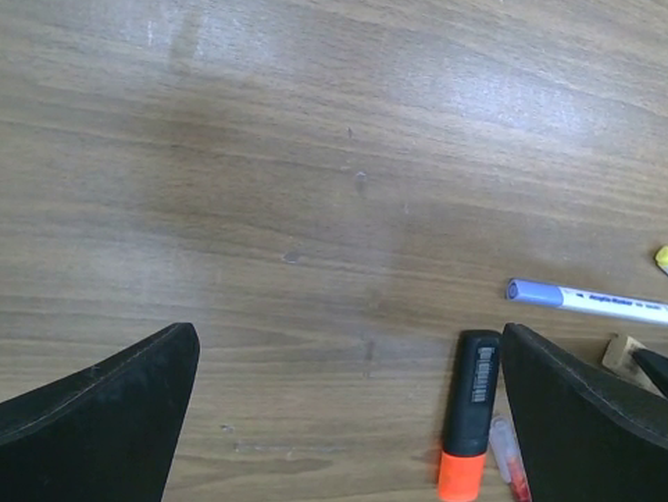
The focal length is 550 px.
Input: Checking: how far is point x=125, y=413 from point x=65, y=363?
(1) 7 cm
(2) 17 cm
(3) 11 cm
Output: 2
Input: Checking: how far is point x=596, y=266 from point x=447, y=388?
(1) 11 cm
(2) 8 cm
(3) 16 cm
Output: 1
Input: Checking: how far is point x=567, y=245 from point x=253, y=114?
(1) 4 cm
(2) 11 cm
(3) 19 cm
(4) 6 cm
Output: 3
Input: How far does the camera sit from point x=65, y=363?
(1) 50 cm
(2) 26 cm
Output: 2
